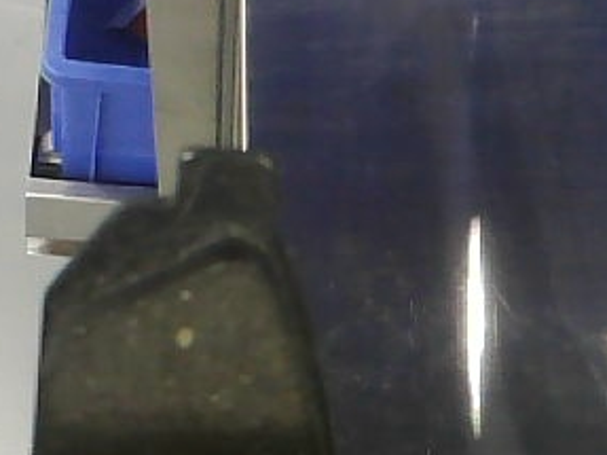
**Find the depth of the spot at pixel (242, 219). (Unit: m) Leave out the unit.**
0.120

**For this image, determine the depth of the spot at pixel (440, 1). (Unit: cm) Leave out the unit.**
49.8

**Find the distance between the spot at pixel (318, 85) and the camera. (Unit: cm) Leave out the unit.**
46.3

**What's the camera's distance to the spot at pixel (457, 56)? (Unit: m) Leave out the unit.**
0.479

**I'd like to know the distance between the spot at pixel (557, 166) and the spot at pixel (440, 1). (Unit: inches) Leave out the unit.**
4.0

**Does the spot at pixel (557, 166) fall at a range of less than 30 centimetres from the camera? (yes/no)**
No

